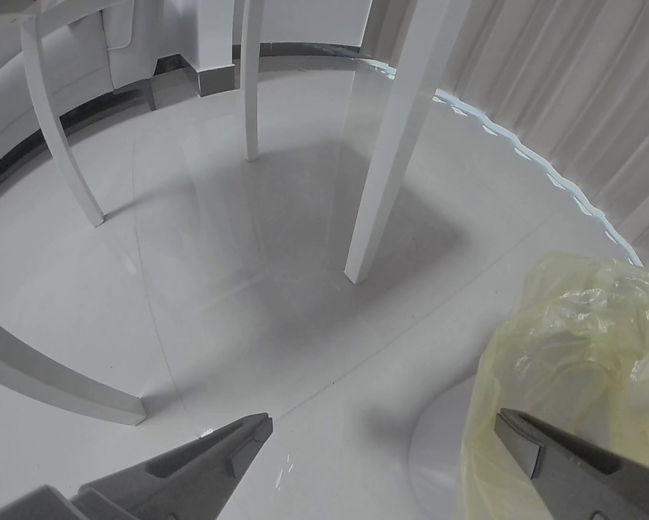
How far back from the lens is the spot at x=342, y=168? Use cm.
54.3 centimetres
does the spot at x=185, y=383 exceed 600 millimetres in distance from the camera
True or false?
False
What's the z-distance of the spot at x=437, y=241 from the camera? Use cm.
42.5 centimetres
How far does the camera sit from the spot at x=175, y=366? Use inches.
10.3 inches
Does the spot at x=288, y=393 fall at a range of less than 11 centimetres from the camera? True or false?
False
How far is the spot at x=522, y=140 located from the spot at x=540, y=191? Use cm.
46.8 centimetres
